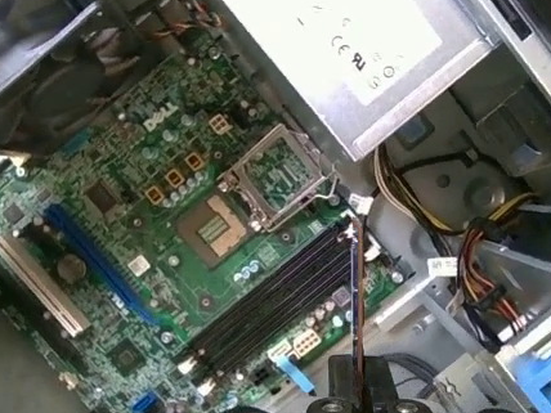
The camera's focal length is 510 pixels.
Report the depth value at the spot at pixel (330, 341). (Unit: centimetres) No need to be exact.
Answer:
Close to 36 cm.
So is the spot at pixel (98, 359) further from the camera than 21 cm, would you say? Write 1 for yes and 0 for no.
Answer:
1
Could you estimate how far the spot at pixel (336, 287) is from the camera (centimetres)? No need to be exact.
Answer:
Roughly 36 cm.
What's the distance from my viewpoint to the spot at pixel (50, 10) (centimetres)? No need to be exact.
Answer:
The camera is 23 cm from the spot at pixel (50, 10).
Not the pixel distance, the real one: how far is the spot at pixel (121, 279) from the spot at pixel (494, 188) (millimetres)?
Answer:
roughly 278 mm
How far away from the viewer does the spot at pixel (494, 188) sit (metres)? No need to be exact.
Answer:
I'd say 0.36 m.
